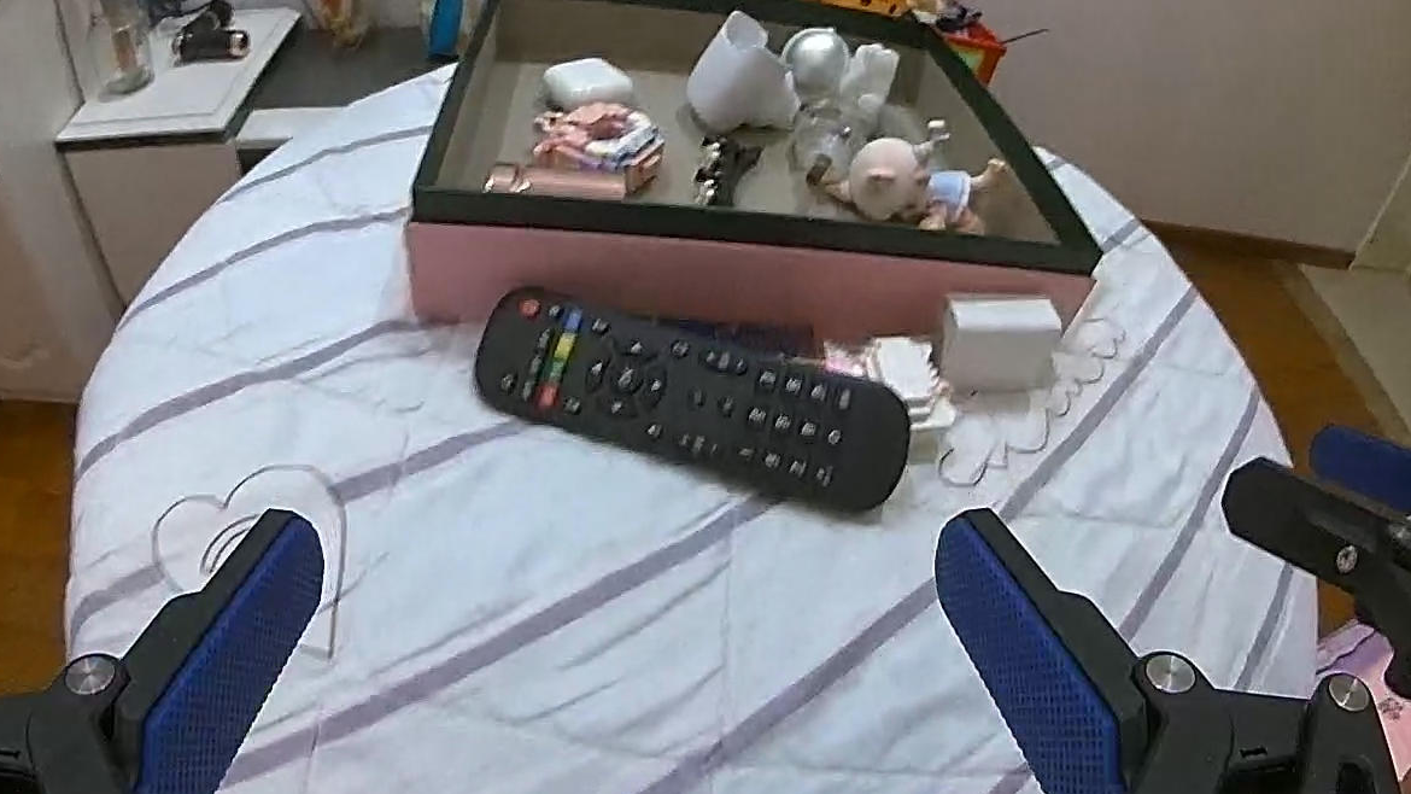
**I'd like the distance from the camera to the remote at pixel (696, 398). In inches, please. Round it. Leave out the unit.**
10

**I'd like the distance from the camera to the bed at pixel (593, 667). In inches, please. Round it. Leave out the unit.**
7

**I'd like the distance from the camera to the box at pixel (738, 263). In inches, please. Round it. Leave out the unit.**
10

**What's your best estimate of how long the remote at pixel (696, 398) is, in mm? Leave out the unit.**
152

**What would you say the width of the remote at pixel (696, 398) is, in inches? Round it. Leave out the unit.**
2

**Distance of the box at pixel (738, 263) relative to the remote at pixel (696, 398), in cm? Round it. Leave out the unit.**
5

